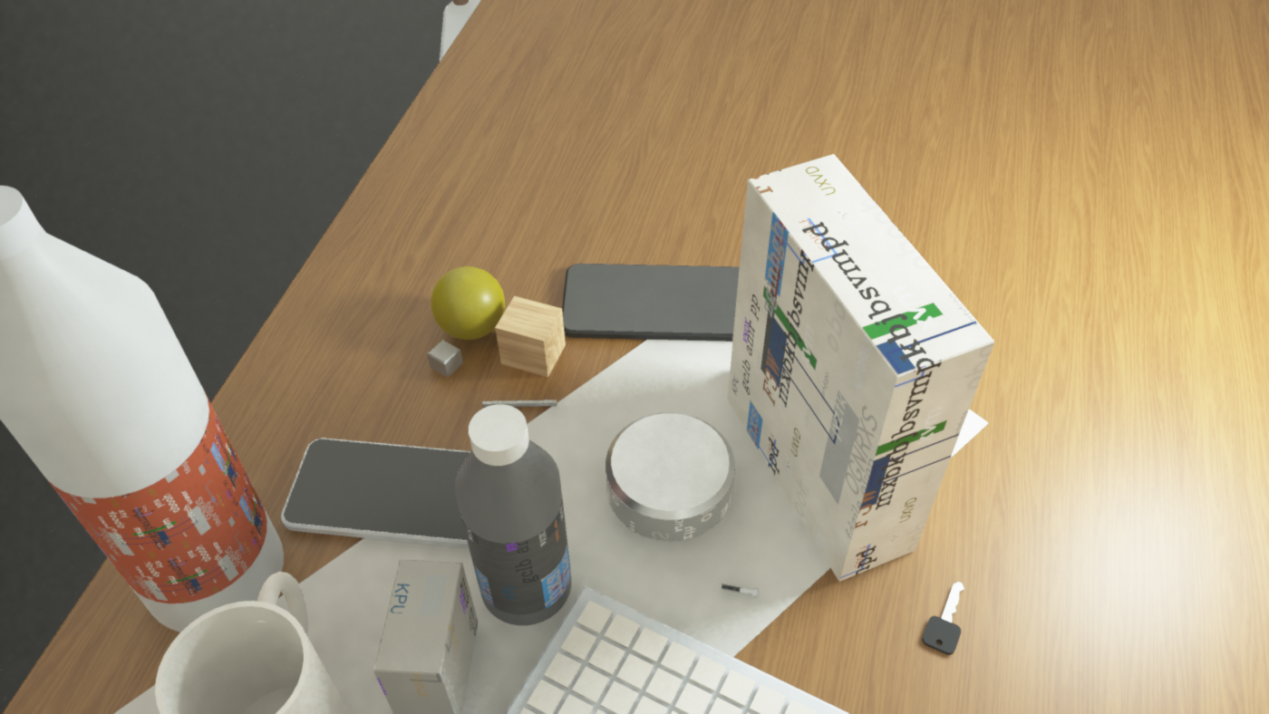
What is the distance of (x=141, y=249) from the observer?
217.4 cm

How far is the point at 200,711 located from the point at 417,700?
11.5 centimetres

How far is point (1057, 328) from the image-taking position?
815 millimetres

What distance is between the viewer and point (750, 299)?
2.191ft

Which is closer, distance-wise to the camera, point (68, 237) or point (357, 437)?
point (357, 437)

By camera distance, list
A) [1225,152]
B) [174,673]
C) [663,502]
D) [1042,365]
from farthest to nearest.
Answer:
1. [1225,152]
2. [1042,365]
3. [663,502]
4. [174,673]

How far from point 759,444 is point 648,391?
9.3 centimetres

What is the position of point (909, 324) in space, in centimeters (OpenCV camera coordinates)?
(13.9, -1.6, 54.1)

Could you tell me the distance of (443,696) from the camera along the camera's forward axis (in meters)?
0.584

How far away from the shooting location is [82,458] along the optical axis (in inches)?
20.32

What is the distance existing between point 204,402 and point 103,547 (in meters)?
0.106

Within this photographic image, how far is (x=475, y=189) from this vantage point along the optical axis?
0.924 m

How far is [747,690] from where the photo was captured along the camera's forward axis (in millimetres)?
615

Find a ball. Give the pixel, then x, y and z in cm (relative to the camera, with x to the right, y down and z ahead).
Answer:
(468, 303), at (-12.0, -3.9, 77.3)

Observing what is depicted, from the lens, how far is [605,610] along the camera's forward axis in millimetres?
649

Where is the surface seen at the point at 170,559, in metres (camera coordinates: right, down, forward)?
(-0.258, 0.113, 0.594)

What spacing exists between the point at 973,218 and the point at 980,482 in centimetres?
26.7

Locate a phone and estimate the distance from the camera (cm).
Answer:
[650, 302], 82.5 cm

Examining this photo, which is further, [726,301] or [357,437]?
[726,301]
